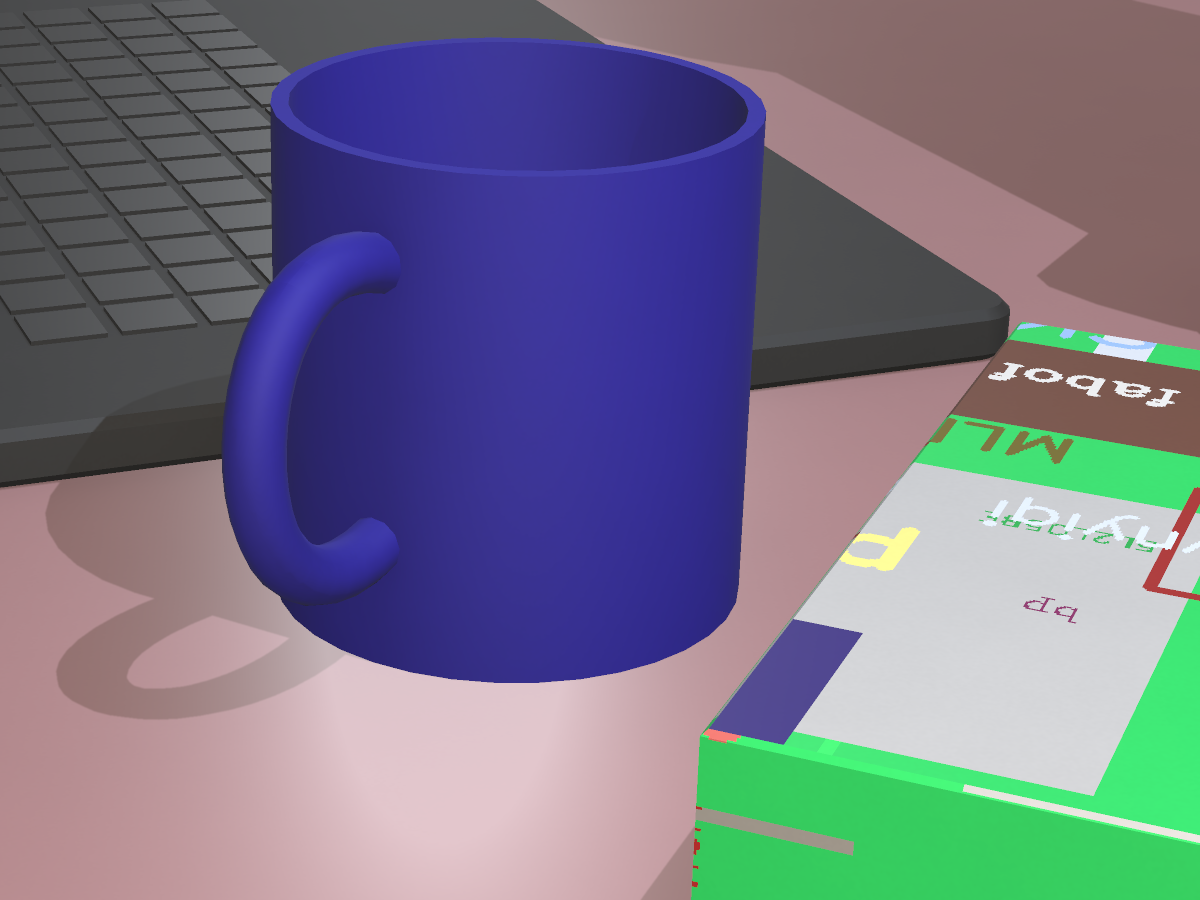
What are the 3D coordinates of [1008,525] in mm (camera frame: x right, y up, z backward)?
(57, -11, -399)

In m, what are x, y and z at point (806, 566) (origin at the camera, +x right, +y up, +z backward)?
(0.038, -0.021, -0.526)

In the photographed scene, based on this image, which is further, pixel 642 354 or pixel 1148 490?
pixel 642 354

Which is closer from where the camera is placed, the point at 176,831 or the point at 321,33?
the point at 176,831

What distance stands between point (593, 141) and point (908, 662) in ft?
0.622

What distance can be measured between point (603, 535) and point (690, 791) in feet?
0.159

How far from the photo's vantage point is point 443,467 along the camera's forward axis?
1.529ft

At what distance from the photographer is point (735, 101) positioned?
49.5 cm

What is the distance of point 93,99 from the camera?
749mm

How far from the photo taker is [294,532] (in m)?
0.447

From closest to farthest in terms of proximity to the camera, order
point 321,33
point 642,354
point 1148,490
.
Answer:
point 1148,490
point 642,354
point 321,33

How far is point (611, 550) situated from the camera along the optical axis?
475 millimetres

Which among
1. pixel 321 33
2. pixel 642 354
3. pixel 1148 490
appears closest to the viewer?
pixel 1148 490

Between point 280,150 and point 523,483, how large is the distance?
0.224 feet

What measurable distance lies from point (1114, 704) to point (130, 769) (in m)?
0.170

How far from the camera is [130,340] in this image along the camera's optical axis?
23.15 inches

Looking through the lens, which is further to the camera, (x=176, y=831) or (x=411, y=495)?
(x=411, y=495)

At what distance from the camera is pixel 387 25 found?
829 mm

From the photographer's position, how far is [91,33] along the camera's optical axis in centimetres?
80.6

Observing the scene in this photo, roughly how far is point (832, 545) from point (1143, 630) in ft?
0.551

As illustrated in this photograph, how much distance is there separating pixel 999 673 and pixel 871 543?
40 mm

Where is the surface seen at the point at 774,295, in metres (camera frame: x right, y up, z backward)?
(0.038, 0.034, -0.626)

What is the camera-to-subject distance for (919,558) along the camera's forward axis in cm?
38.8
